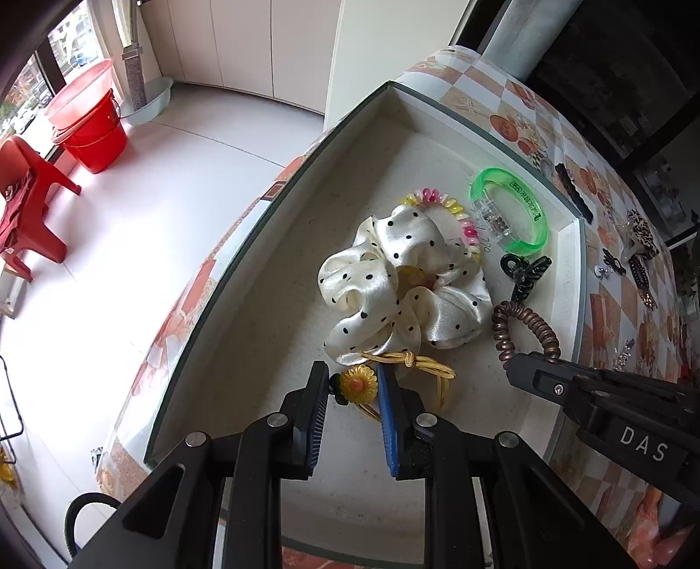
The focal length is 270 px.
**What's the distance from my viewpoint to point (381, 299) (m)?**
0.113

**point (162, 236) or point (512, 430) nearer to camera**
point (512, 430)

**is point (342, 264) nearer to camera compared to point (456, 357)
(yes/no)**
Yes.

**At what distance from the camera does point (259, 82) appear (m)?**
0.740

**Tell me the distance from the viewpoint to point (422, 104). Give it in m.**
0.167

